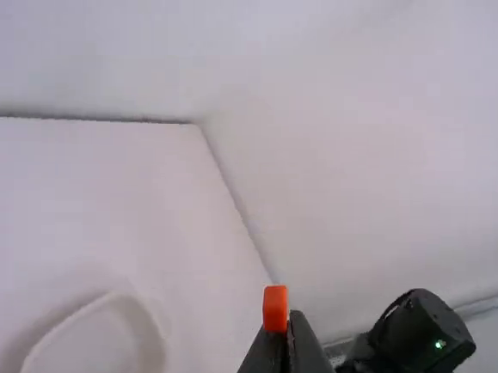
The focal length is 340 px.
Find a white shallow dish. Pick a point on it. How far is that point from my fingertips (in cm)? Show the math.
Where the fingertips would meet: pixel (284, 331), depth: about 9.5 cm
White shallow dish: pixel (98, 363), depth: about 41.4 cm
Forward = object depth - fingertip depth = 41.4 - 9.5 = 31.9 cm
Right of the fingertips: about -23.0 cm
Down from the fingertips: about 15.7 cm
Distance = sqrt(forward^2 + right^2 + down^2) = sqrt(31.9^2 + (-23.0)^2 + 15.7^2) = 42.3 cm
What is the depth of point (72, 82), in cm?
46.1
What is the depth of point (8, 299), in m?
0.353
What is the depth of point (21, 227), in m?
0.396
